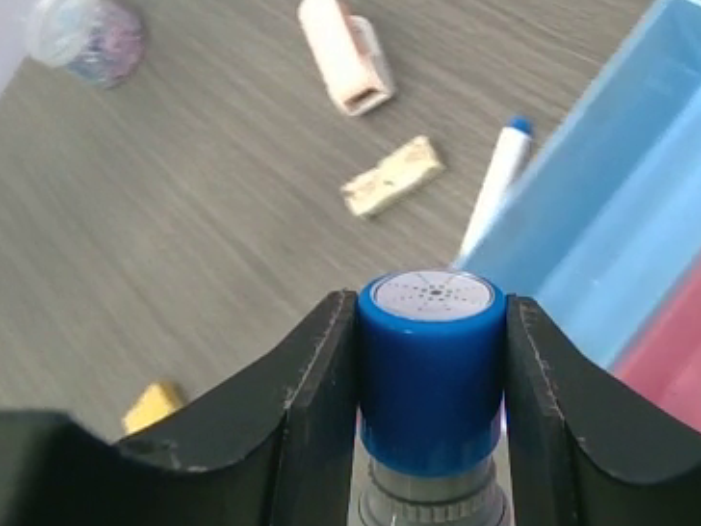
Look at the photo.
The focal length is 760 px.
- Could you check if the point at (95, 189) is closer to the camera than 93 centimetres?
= Yes.
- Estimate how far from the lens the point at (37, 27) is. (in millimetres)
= 534
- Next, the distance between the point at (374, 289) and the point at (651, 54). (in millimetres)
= 202
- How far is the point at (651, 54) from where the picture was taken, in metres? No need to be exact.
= 0.28
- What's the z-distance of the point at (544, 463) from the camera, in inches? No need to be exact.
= 3
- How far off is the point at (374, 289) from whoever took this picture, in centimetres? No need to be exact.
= 14
